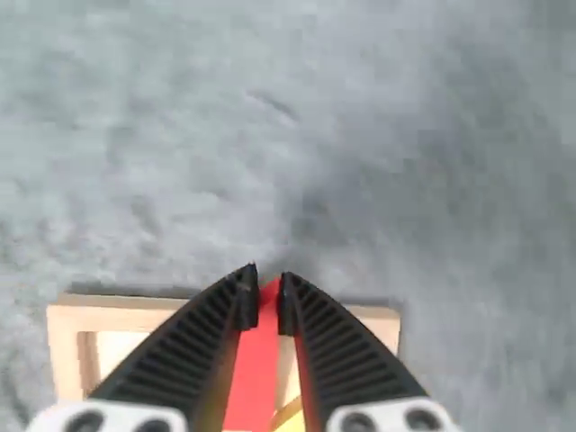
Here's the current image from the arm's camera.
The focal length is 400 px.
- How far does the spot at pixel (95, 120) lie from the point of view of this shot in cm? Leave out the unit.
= 13.3
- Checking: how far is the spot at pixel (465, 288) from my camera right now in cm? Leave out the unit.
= 14.5
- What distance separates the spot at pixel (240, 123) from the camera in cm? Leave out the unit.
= 13.3
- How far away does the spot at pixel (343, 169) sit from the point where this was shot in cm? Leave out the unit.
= 13.6
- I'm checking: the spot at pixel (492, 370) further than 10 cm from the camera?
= yes
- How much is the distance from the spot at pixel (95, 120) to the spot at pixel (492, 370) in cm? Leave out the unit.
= 16.7
